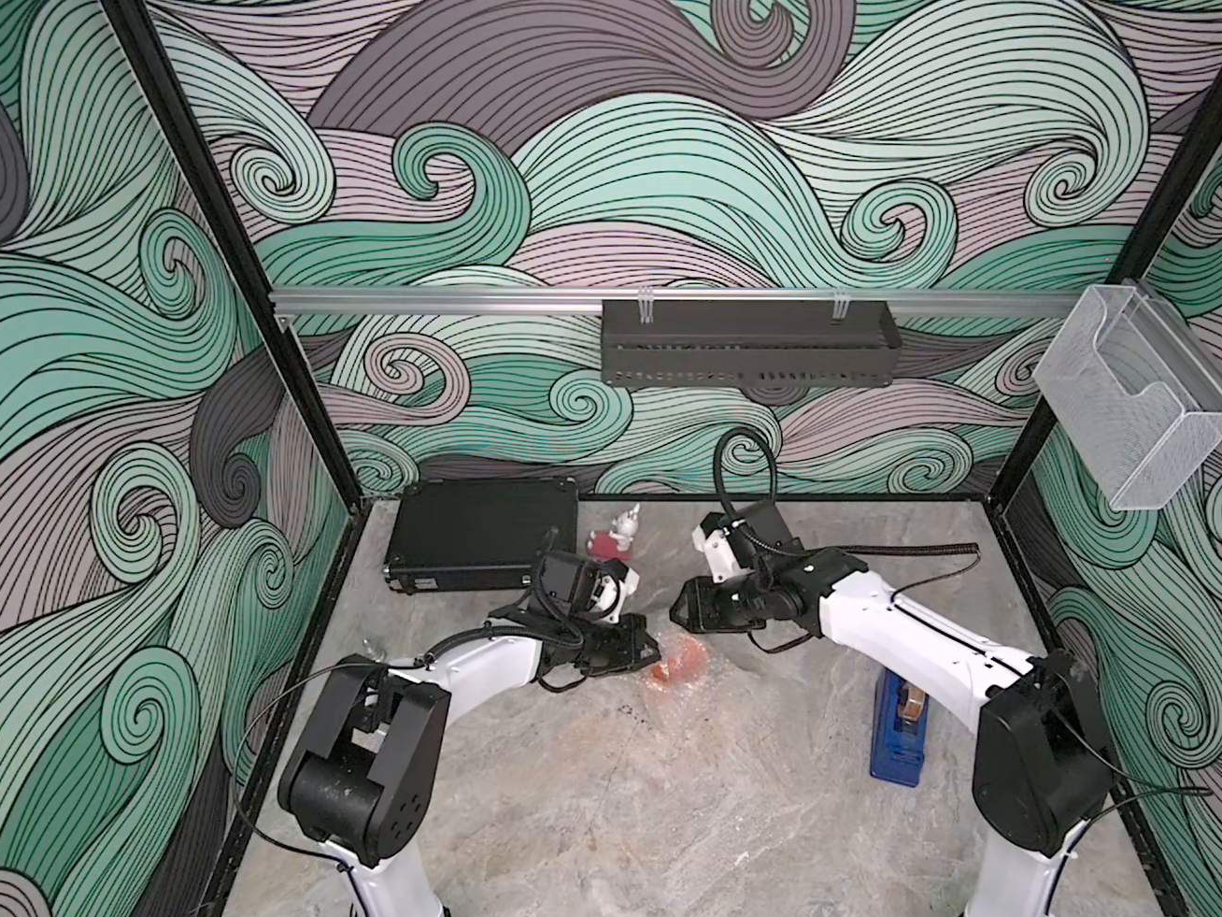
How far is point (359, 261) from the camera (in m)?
0.944
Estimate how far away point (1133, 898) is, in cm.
80.7
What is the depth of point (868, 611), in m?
0.596
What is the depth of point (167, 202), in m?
0.802
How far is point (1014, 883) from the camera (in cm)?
57.5
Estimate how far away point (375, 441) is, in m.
1.187
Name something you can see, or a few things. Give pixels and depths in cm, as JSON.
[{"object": "black hard case", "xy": [456, 522], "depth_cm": 113.4}]
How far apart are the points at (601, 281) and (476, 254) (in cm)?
17.4
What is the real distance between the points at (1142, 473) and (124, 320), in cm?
115.2
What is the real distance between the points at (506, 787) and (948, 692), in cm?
59.0
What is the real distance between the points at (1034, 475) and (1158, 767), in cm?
50.5
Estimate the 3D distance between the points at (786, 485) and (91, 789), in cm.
106.5
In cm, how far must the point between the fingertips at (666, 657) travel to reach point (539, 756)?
22.0
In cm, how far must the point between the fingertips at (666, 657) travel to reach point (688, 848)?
23.8
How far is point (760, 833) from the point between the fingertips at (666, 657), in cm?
25.0
